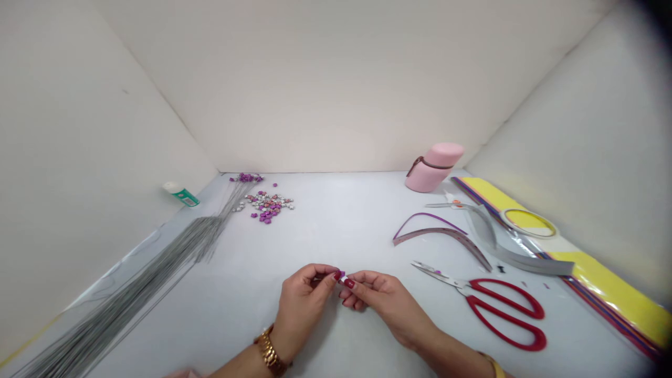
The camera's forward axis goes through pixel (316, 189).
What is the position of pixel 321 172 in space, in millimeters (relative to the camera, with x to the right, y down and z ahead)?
(18, -76, 554)

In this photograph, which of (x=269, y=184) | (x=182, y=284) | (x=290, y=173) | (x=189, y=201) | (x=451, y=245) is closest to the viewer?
(x=182, y=284)

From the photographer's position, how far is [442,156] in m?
0.37

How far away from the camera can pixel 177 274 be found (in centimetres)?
29.3

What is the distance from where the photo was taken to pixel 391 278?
231 millimetres

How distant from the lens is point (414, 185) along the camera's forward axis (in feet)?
1.48

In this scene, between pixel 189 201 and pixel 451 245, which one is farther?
pixel 189 201

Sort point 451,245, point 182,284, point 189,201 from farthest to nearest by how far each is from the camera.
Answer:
point 189,201 > point 451,245 > point 182,284

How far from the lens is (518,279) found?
281 millimetres

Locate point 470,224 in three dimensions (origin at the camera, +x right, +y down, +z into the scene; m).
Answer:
(0.343, 0.105, 0.363)

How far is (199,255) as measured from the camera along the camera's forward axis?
318 mm

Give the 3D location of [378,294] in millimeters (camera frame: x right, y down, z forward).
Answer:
(82, 184, 215)

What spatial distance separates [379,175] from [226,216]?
0.47 m

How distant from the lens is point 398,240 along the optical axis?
0.33 meters

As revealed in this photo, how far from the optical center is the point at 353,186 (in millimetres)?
485

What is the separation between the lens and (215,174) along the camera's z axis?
1.732 feet

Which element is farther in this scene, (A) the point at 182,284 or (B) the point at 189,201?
(B) the point at 189,201

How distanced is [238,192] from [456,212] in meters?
0.56

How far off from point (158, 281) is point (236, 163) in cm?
42.0

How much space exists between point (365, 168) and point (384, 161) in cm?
7.3

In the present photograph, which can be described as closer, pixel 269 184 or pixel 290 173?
pixel 269 184

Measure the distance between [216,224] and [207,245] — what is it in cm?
6.0

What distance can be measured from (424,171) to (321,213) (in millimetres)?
291
